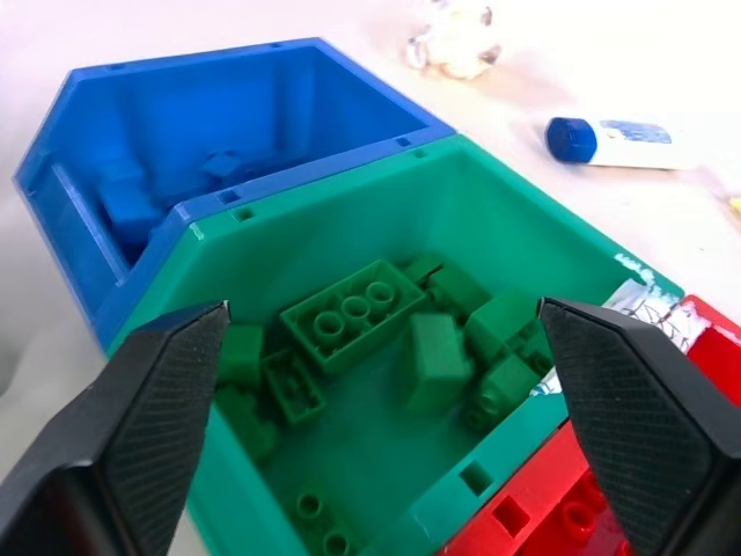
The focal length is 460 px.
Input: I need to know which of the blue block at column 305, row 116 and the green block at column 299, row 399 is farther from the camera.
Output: the blue block
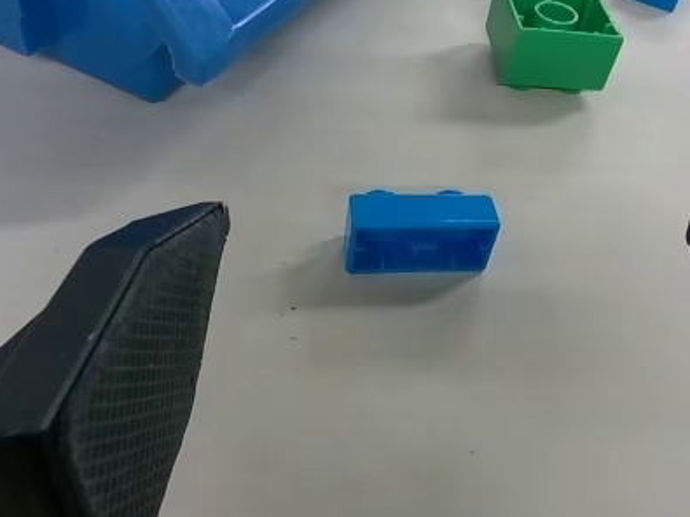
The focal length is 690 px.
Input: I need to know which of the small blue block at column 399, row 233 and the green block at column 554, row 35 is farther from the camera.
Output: the green block
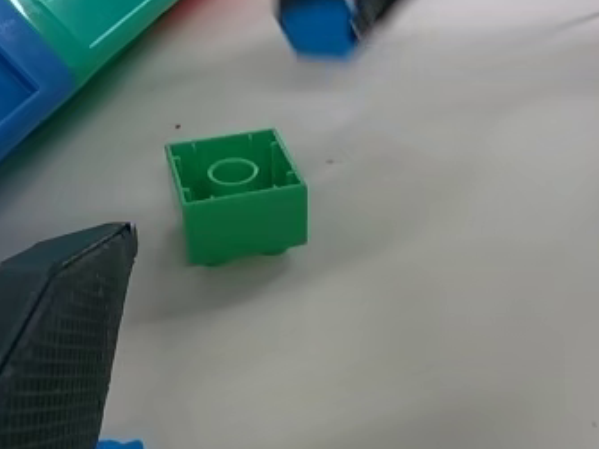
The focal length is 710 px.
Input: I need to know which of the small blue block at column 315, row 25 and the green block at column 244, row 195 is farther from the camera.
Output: the small blue block
